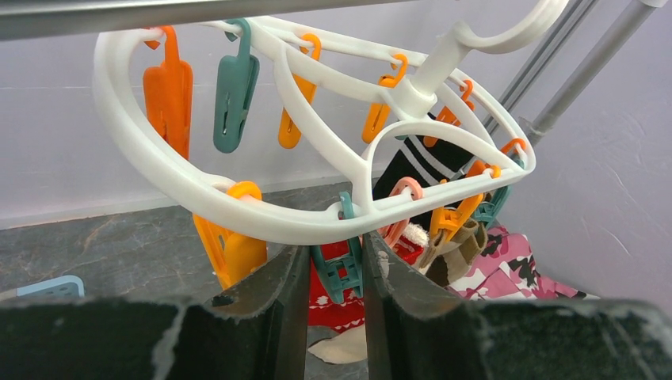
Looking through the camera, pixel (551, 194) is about 72.7 cm away.
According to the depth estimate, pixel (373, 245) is 11.6 cm from the camera.
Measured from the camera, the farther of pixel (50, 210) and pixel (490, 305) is pixel (50, 210).
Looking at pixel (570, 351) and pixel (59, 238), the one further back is pixel (59, 238).
